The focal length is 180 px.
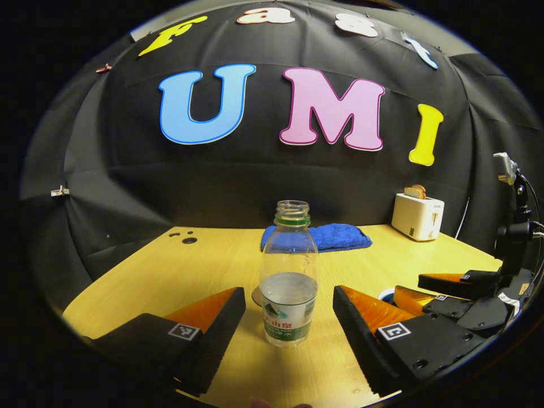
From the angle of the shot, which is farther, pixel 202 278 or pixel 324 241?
pixel 324 241

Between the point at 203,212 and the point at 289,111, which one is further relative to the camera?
the point at 203,212

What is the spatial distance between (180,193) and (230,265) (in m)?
0.346

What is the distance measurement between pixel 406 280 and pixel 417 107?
2.349 ft

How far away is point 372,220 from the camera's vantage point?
2.193 ft

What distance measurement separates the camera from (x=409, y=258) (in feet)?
1.288

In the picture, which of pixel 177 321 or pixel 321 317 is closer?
pixel 177 321

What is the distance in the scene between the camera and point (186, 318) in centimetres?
8.4

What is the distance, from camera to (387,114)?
0.472m

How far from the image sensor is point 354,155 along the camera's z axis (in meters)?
0.546

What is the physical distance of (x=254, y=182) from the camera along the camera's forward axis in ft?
1.921

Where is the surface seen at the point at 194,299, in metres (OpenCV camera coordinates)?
(-0.162, 0.215, 0.295)

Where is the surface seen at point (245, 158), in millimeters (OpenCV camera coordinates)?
(-84, -161, 545)

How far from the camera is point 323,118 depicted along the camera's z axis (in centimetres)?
48.6

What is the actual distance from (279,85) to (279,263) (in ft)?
1.843

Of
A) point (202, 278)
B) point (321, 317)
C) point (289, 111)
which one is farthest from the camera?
point (289, 111)

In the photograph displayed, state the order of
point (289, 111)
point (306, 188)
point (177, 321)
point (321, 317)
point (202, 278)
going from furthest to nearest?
point (306, 188) → point (289, 111) → point (202, 278) → point (321, 317) → point (177, 321)

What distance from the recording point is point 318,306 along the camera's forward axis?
27.8cm

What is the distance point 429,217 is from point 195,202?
0.832 metres

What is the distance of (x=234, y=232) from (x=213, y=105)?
50.1 cm

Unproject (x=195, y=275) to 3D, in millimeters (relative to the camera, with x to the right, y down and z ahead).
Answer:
(-189, 194, 384)

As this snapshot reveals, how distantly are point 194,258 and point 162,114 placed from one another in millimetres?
531

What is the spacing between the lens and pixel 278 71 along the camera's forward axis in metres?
0.432
